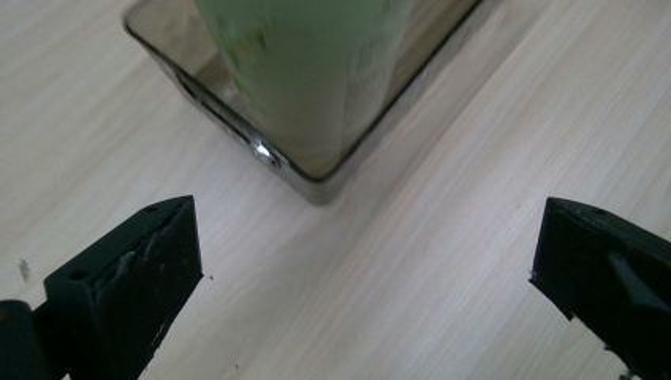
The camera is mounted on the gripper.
Measured from the camera, pixel [277, 319] is 23 centimeters away.
Measured from the camera, pixel [413, 247] is 25 centimeters away.
The distance from the camera to pixel [249, 179] is 26 centimeters.
From the lens, pixel [458, 307] is about 24 centimeters away.
